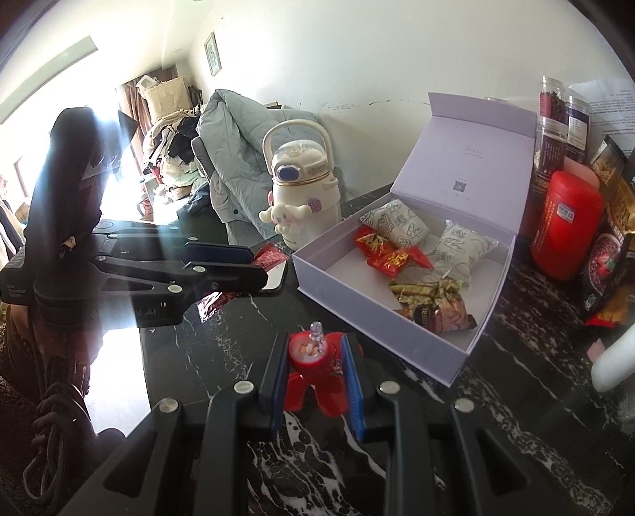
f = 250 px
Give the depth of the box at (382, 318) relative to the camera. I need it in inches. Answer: 8.9 in
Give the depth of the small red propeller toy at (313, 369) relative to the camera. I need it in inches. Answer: 4.1 in
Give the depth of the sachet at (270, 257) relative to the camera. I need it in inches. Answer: 7.1 in
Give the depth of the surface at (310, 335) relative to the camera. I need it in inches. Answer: 4.4 in
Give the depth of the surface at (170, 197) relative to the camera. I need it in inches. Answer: 79.2 in
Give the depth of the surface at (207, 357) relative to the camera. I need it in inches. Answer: 10.5 in
